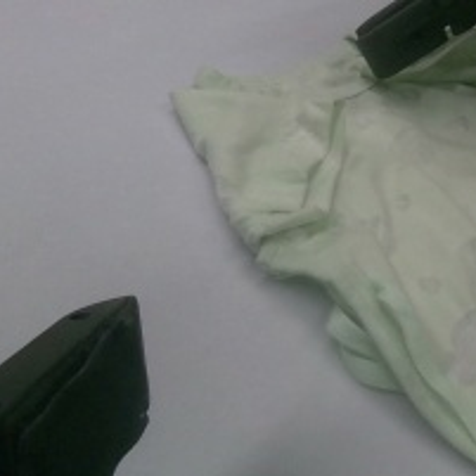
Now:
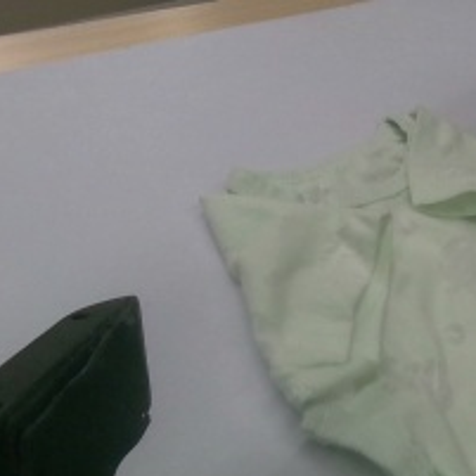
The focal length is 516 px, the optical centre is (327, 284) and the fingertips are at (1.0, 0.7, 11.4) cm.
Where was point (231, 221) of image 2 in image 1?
[198, 110]
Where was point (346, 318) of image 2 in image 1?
[301, 181]
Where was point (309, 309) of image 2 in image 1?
[267, 175]
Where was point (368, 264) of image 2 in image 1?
[323, 143]
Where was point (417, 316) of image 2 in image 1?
[367, 185]
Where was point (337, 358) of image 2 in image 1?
[291, 208]
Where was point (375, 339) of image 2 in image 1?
[327, 199]
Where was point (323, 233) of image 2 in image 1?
[282, 119]
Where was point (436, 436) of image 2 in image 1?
[376, 264]
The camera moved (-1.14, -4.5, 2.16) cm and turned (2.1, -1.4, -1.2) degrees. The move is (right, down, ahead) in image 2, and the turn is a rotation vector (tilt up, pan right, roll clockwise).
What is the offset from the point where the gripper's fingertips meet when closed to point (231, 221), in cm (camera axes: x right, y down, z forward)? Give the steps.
Match in image 1: (198, 110)
Lens distortion: small
With the camera's turn undone = (198, 110) rotated by (-2.1, 1.4, 1.2) degrees = (216, 129)
Parallax in y = 129 − 221 = -92 px
Pixels from centre = 129 − 284 = -155 px
Depth = (focal length × move down − pixels from centre × move ahead) ÷ parallax = (516 × (-4.5) − (-155) × 2.16) ÷ (-92) = (-2322 − (-334.8)) ÷ (-92) = -1987.2 ÷ (-92) = 21.6 cm
Right of the camera = (x − centre x) × depth ÷ focal length = (231 − 327) × 21.6 ÷ 516 = -4.0 cm
Down from the camera = (y − centre y) × depth ÷ focal length = (221 − 284) × 21.6 ÷ 516 = -2.6 cm
From the fingertips = (right, down, depth) − fingertips = (-4.0, -2.6, 21.6) − (1.0, 0.7, 11.4) = (-5.0, -3.3, 10.2) cm
Would closing now pinch that exact spot? no
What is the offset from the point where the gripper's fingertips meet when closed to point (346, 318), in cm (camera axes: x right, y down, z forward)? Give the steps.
Match in image 1: (301, 181)
Lens distortion: small
With the camera's turn undone = (301, 181) rotated by (-2.1, 1.4, 1.2) degrees = (316, 200)
Parallax in y = 200 − 318 = -118 px
Pixels from centre = 200 − 284 = -84 px
Depth = (focal length × move down − pixels from centre × move ahead) ÷ parallax = (516 × (-4.5) − (-84) × 2.16) ÷ (-118) = (-2322 − (-181.44)) ÷ (-118) = -2140.56 ÷ (-118) = 18.1 cm
Right of the camera = (x − centre x) × depth ÷ focal length = (346 − 327) × 18.1 ÷ 516 = 0.7 cm
Down from the camera = (y − centre y) × depth ÷ focal length = (318 − 284) × 18.1 ÷ 516 = 1.2 cm
From the fingertips = (right, down, depth) − fingertips = (0.7, 1.2, 18.1) − (1.0, 0.7, 11.4) = (-0.3, 0.5, 6.7) cm
Would closing now pinch that exact spot? no
